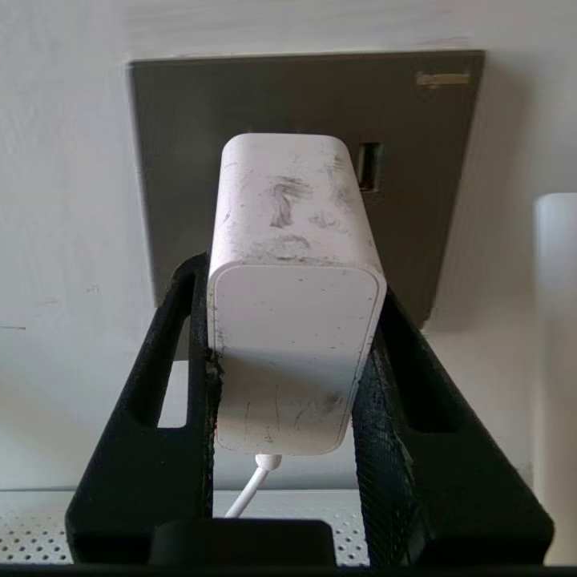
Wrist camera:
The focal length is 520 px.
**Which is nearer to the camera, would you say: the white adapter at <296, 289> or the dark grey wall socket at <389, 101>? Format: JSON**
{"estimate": "white adapter"}

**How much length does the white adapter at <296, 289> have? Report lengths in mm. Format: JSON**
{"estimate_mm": 70}

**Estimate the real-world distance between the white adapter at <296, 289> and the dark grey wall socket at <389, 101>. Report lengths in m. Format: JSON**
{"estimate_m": 0.069}

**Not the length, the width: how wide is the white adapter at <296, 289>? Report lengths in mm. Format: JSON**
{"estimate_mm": 30}

